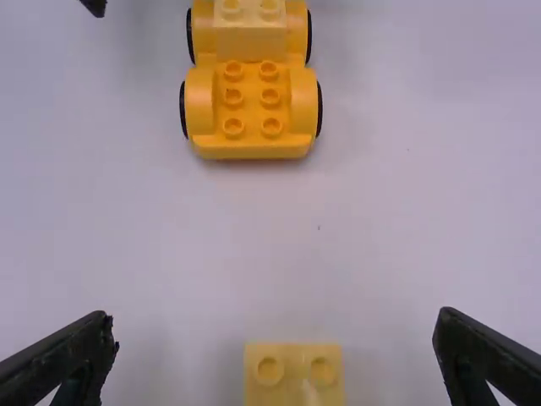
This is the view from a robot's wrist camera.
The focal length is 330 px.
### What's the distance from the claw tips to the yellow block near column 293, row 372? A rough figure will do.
2 centimetres

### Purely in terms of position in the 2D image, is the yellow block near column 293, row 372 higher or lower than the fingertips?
lower

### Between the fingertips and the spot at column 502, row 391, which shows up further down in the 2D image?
the spot at column 502, row 391

